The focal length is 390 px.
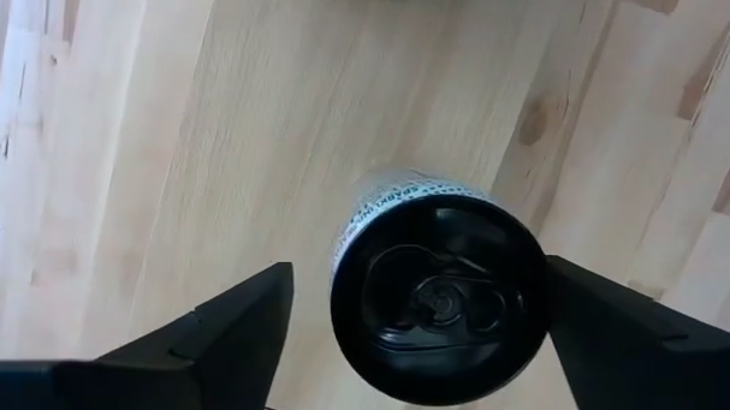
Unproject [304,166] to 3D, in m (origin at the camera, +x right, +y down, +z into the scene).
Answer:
(-0.037, -0.024, 0.244)

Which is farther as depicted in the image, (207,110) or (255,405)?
(207,110)

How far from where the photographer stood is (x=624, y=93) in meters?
0.281

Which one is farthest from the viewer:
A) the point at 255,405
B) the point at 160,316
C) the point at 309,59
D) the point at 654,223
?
the point at 654,223

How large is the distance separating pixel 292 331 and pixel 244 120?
140 mm

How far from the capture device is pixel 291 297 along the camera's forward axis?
0.341 ft

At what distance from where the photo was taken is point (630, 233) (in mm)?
297

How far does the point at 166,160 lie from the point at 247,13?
12.4cm

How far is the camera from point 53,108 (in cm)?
28.0

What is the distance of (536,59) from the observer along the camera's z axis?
0.769ft

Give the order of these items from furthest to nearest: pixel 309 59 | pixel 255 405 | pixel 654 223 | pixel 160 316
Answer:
pixel 654 223 > pixel 160 316 > pixel 309 59 > pixel 255 405

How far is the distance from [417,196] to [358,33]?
0.172 meters

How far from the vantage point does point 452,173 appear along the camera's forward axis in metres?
0.245

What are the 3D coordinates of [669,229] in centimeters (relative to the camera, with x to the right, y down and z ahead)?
(23.7, 1.9, 29.7)

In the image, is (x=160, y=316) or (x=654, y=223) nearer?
(x=160, y=316)

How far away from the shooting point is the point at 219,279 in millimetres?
255

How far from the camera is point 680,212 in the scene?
29.4cm

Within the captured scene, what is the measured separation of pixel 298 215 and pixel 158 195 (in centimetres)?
12.0

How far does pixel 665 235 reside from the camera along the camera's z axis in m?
0.297

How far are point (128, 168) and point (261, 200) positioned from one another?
0.118m

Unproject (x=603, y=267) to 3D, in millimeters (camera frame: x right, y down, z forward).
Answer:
(187, 49, 301)

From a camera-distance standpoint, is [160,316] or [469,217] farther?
[160,316]

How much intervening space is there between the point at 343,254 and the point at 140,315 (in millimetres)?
226
